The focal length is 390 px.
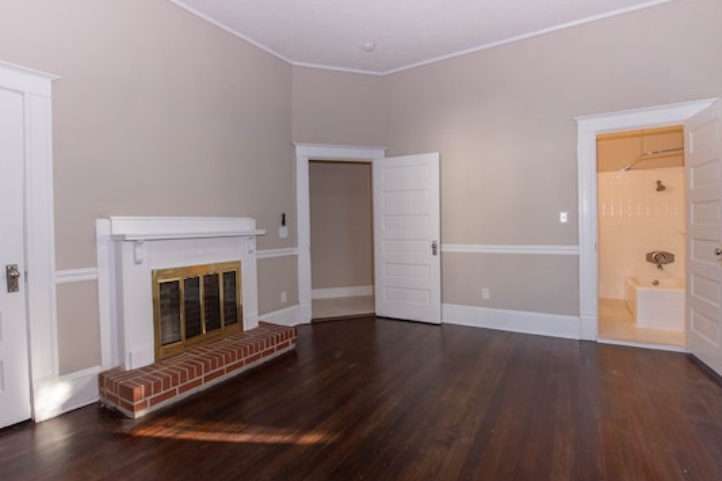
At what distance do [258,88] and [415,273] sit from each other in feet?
9.13

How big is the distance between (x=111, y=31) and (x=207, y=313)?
2327mm

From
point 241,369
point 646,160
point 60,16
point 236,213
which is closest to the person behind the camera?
point 60,16

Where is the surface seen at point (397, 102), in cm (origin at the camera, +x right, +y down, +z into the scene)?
(47, -176, 486)

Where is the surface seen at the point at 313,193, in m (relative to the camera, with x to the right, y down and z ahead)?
(-0.80, -0.81, 6.58)

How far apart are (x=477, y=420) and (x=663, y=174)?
5023 millimetres

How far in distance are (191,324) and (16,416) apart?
1172 mm

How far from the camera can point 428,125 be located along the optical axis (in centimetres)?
467

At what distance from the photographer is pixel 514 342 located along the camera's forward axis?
3916 mm

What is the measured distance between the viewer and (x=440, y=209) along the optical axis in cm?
464

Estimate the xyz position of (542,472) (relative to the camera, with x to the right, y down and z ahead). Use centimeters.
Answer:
(88, 112, 190)

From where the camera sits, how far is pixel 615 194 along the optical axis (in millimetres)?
5682

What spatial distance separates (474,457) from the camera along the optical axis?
6.68ft

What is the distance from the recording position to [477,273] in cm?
446

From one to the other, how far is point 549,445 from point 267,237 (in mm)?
3215

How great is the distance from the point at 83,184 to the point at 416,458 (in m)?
2.78

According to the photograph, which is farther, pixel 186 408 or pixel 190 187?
pixel 190 187

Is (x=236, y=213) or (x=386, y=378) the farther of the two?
(x=236, y=213)

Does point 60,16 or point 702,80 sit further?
point 702,80

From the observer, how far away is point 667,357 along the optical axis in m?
3.43

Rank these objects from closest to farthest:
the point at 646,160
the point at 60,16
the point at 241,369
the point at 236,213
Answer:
the point at 60,16
the point at 241,369
the point at 236,213
the point at 646,160

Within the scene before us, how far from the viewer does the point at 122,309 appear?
2.85 meters

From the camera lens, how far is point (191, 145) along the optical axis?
3.45 m
